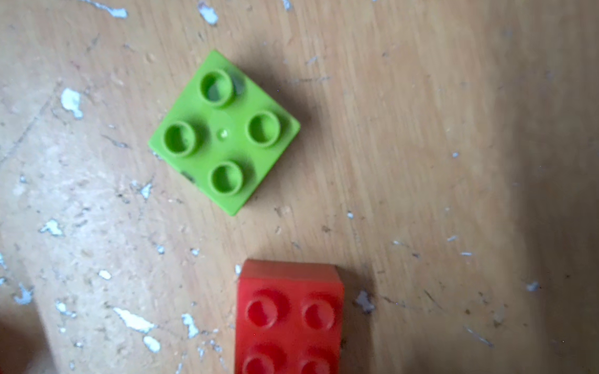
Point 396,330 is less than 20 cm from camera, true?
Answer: yes
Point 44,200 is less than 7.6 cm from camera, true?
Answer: no
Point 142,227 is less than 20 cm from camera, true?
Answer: yes
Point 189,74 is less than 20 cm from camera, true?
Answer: yes
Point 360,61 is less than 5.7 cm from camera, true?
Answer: no
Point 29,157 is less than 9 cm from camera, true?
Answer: no
